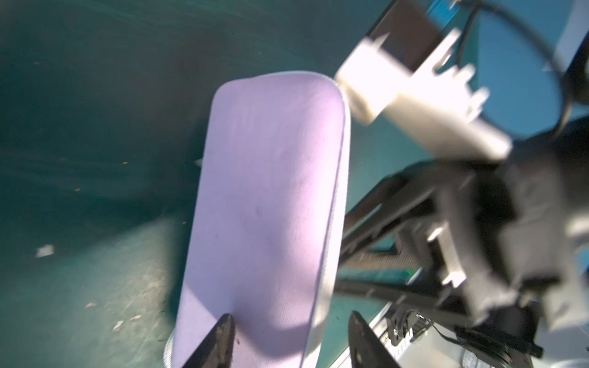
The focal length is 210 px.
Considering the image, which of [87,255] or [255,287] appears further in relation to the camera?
[87,255]

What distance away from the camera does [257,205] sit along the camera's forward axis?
0.296 feet

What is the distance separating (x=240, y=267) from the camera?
3.67 inches

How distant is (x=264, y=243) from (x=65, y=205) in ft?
0.384

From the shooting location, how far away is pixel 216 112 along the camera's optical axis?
11.0 cm

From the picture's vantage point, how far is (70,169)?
11.2 centimetres

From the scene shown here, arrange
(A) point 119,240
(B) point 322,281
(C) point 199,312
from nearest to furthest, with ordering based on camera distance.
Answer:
1. (B) point 322,281
2. (C) point 199,312
3. (A) point 119,240

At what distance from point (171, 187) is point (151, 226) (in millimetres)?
27

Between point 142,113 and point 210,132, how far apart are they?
0.174ft

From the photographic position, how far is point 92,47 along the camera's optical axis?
0.361ft

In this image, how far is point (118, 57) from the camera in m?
0.116

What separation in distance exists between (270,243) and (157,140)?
4.08 inches

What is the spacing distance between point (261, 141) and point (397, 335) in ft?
1.353

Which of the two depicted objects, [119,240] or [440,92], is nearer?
[440,92]

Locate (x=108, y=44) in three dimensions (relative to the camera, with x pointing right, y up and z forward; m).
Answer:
(-0.101, 0.077, 0.113)

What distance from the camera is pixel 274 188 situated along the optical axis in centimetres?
8.6

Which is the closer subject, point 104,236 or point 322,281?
point 322,281

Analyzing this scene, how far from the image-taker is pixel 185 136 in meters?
0.140

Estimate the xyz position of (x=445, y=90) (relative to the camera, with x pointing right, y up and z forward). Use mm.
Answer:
(75, 47, 100)

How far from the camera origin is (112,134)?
0.120 meters

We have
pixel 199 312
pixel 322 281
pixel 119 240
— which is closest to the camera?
pixel 322 281

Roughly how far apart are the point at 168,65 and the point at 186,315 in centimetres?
14.0

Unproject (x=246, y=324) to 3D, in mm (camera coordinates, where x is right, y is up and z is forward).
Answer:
(-20, -54, 91)
